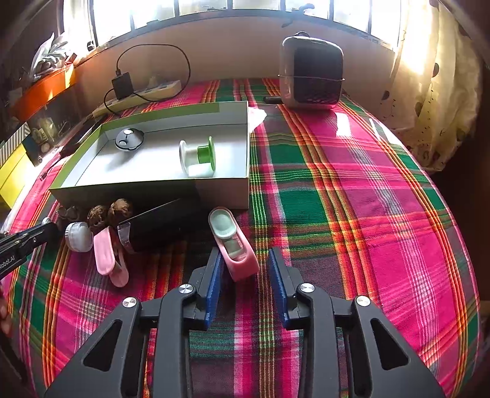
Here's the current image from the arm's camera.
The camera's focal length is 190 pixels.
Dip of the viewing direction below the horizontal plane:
49°
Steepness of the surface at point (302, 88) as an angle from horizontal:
87°
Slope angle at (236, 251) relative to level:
10°
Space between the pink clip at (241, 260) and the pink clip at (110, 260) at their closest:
7 cm
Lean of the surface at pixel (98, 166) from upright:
89°
